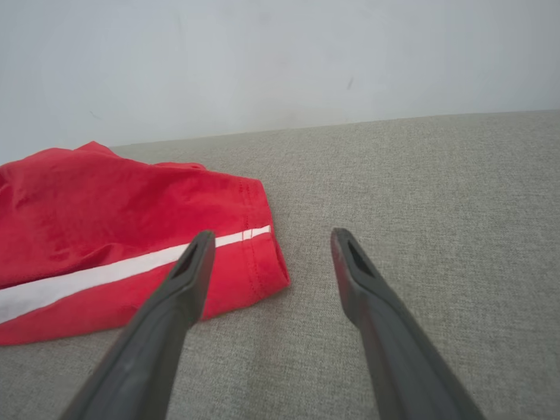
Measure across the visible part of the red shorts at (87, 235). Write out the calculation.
True size: about 12.0 cm
Opposite edges: (76, 149), (100, 330)
Size in the image = sqrt((100 - 76)^2 + (330 - 149)^2) = 183 px
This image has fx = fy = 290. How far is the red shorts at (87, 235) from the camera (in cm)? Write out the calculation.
Depth = focal length * true size / size in the image = 290 * 12.0 / 183 = 19.0 cm
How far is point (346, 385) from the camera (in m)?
0.12
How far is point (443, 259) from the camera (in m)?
0.16
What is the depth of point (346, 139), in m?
0.29
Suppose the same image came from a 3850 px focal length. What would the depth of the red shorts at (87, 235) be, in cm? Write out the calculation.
Depth = focal length * true size / size in the image = 3850 * 12.0 / 183 = 252.5 cm
